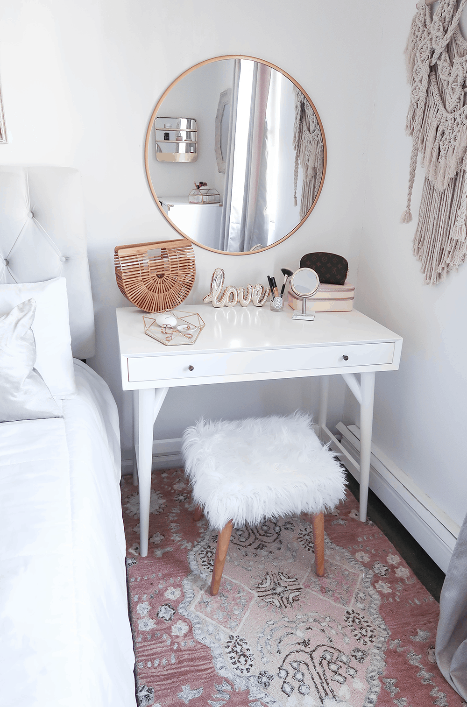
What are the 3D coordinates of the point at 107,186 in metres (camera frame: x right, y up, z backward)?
(-0.46, 0.62, -1.85)

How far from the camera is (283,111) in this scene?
192cm

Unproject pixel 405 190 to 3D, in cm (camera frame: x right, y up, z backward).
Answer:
(64, 60, -186)

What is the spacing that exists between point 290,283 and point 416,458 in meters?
0.84

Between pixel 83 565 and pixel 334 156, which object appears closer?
pixel 83 565

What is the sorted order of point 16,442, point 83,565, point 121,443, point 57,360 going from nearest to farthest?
point 83,565 < point 16,442 < point 57,360 < point 121,443

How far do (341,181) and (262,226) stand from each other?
394 millimetres

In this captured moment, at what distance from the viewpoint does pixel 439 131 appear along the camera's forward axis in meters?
1.59

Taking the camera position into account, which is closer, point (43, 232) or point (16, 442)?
point (16, 442)

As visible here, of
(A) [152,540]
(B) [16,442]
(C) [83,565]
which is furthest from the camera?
(A) [152,540]

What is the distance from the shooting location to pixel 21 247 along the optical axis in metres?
1.69

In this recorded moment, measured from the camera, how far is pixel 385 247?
2012 mm

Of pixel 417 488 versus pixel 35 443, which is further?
pixel 417 488

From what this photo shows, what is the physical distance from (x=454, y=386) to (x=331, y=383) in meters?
0.74

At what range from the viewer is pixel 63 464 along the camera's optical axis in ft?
3.88

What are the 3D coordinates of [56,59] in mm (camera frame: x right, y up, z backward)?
(-595, 987, -1684)

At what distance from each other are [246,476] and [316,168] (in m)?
1.27

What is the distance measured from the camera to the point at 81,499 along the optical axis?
1080 millimetres

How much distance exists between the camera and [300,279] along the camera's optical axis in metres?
1.84

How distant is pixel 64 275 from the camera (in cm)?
176

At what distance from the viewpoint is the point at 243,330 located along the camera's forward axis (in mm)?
1729

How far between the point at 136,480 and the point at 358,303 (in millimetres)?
1249

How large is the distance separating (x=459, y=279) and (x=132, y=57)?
135 centimetres
